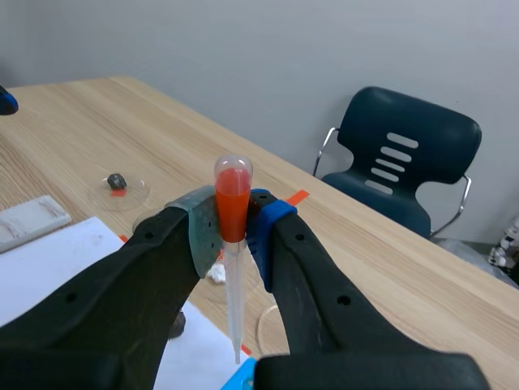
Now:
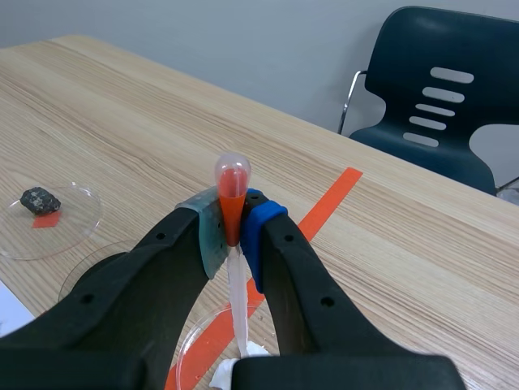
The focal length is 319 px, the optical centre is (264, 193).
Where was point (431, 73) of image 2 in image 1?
[388, 137]
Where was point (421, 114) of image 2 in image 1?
[379, 167]
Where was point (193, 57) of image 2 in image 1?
[206, 99]
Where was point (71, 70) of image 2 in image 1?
[125, 103]
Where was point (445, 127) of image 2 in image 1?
[398, 179]
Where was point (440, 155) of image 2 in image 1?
[393, 201]
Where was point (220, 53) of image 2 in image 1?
[228, 99]
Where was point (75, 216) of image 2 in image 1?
[134, 193]
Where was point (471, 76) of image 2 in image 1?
[416, 143]
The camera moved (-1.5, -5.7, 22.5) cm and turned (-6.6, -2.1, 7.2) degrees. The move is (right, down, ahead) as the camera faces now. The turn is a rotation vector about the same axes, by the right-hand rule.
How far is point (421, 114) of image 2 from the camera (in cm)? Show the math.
Match in image 1: (379, 167)
Lens distortion: small
Corrected for the turn = (379, 167) rotated by (6.6, 2.1, -7.2) degrees = (388, 113)
Parallax in x = 388 - 421 = -33 px
Pixels from centre = 388 - 264 = 124 px
Depth = (focal length · move right - pixels from centre · move ahead) / parallax = (319 · (-1.5) - 124 · 22.5) / (-33) = (-478.5 - 2790) / (-33) = -3268.5 / (-33) = 99.0 cm
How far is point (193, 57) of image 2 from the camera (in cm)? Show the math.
Match in image 1: (206, 99)
Lens distortion: small
Corrected for the turn = (206, 99) rotated by (6.6, 2.1, -7.2) degrees = (202, 66)
Parallax in x = 202 - 193 = 9 px, too small to triangulate
Estimated depth ≈ 107.1 cm
